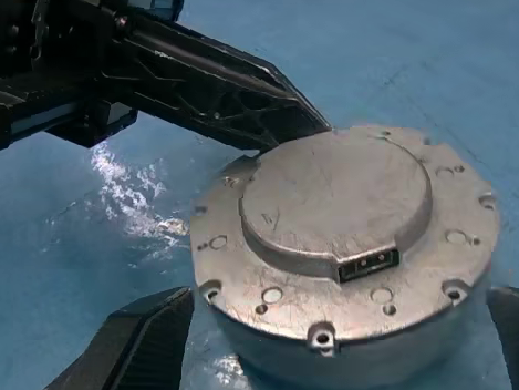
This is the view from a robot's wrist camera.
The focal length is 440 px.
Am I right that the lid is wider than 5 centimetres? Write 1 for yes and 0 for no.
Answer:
1
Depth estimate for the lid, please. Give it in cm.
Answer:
12.3 centimetres
